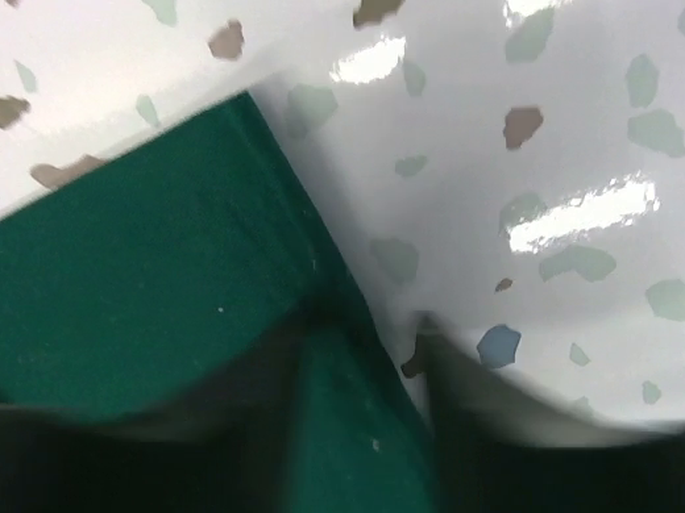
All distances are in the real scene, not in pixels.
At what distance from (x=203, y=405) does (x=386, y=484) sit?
0.115 metres

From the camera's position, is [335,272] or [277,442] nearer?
[277,442]

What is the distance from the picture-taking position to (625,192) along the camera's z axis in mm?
127

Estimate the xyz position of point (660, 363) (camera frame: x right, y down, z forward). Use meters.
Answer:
(0.091, 0.031, 0.144)

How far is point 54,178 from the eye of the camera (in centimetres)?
15.0

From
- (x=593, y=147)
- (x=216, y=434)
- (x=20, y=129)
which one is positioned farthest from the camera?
(x=20, y=129)

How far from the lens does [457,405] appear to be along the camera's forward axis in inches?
3.20

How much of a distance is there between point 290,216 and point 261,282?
0.023 m

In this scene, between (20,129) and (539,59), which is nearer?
(539,59)

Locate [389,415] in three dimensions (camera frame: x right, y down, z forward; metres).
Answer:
(0.015, 0.050, 0.163)

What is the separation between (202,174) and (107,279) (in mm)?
48

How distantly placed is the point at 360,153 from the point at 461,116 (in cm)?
2.7

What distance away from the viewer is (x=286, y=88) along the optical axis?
0.130m

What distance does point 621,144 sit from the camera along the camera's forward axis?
0.122 meters

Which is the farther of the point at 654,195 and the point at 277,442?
the point at 654,195

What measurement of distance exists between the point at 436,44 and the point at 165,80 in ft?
0.225

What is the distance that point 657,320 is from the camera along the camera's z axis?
13.9 centimetres

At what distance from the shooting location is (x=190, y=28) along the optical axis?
128mm

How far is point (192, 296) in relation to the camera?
0.157 m

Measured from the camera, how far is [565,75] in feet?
0.388

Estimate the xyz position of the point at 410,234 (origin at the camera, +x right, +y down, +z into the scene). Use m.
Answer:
(0.018, -0.006, 0.140)

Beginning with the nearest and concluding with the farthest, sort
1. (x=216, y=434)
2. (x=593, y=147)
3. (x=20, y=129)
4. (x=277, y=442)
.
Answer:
1. (x=216, y=434)
2. (x=277, y=442)
3. (x=593, y=147)
4. (x=20, y=129)

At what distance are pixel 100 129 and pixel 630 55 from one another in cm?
13.4
